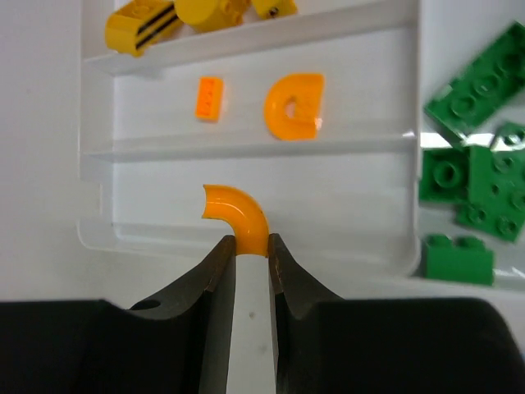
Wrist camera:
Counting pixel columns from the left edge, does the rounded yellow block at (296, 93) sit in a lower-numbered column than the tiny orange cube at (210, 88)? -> no
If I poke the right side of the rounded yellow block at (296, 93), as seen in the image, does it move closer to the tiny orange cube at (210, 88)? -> yes
